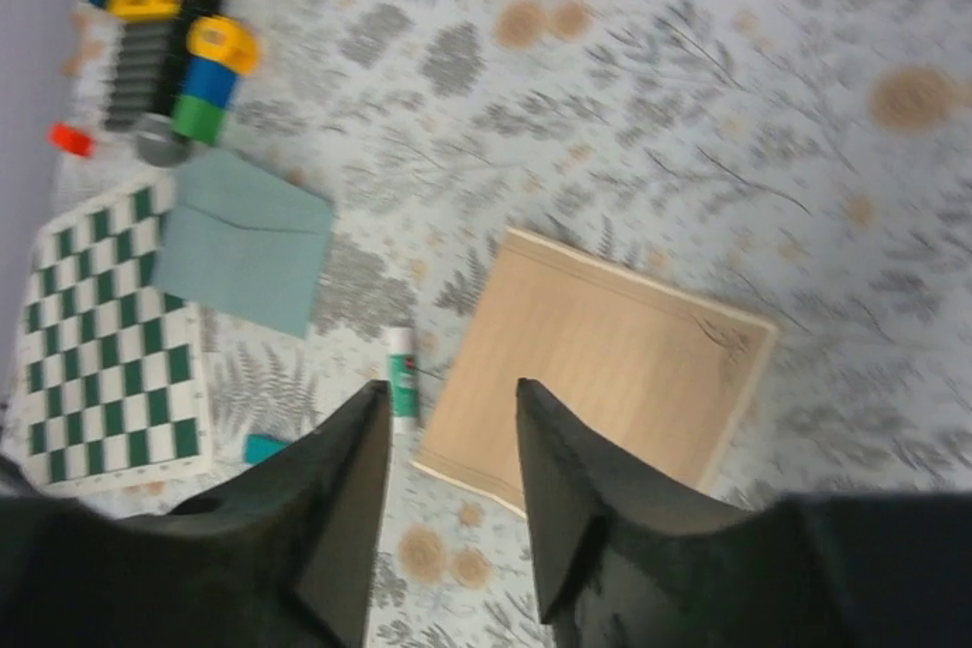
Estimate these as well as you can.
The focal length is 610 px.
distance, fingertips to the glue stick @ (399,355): 0.324m
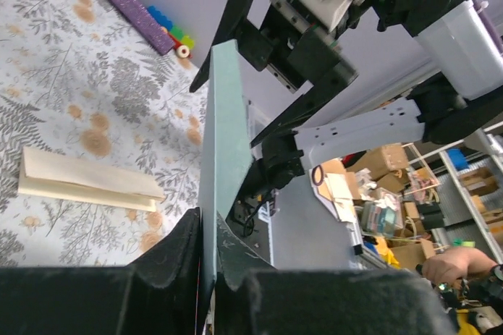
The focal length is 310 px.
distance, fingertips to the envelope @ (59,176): 0.293m
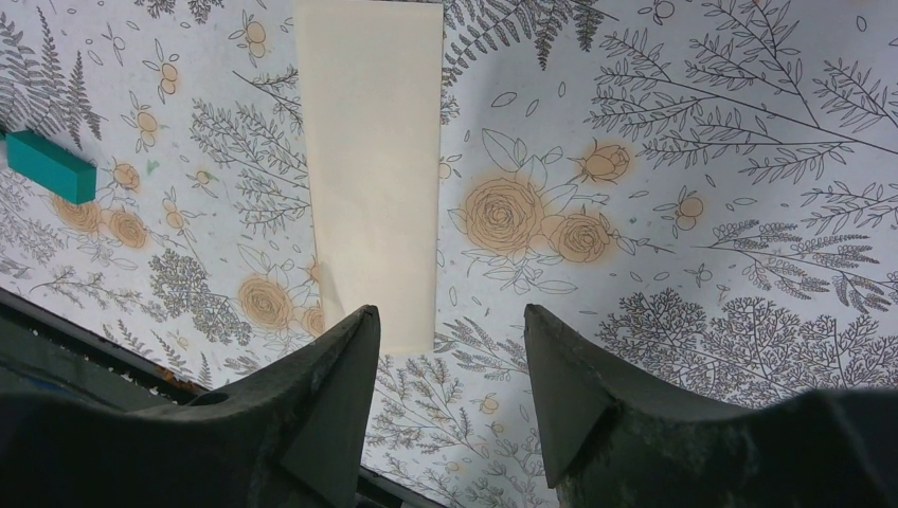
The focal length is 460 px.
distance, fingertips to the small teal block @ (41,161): 0.296m
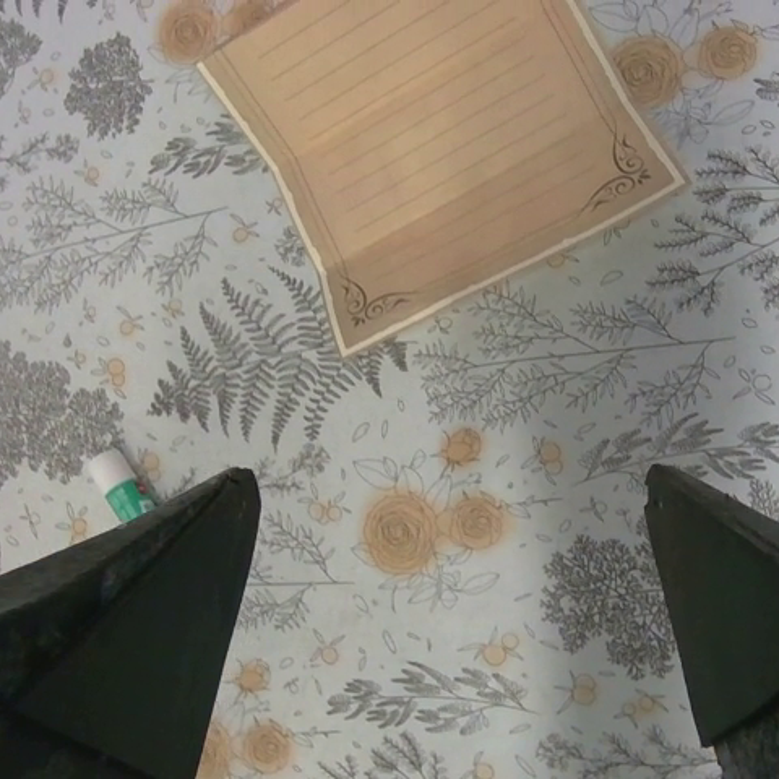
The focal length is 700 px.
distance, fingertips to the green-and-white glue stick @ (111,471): 0.307m
